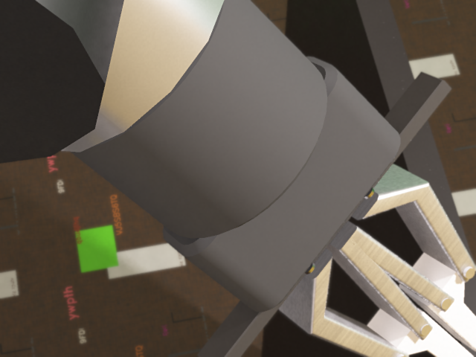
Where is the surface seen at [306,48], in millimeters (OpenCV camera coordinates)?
(54, -102, 915)

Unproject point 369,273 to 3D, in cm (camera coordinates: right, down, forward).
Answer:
(4.8, 3.4, 42.3)

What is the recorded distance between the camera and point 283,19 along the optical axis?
2046 mm

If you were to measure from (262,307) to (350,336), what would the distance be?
0.043m

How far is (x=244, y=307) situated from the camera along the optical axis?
420 millimetres

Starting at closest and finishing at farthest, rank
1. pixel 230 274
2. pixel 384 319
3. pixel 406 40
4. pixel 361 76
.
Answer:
pixel 230 274
pixel 384 319
pixel 361 76
pixel 406 40

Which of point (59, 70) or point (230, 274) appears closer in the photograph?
point (59, 70)

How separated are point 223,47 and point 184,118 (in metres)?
0.024

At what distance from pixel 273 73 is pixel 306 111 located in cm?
1.8

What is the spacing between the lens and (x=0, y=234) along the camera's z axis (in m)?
1.843

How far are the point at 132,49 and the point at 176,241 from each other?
0.092 metres

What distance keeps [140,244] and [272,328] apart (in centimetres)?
39.3

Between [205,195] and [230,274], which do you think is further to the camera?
[230,274]

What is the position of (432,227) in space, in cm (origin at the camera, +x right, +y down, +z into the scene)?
(7.2, 1.8, 43.3)

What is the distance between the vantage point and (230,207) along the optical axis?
362mm

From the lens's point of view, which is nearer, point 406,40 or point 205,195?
point 205,195

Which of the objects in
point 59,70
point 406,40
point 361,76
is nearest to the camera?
point 59,70

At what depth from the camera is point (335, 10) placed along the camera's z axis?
30.79 inches

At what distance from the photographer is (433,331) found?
0.452m

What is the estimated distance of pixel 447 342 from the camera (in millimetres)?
458

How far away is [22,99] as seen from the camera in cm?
30.4

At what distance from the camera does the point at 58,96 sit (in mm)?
300
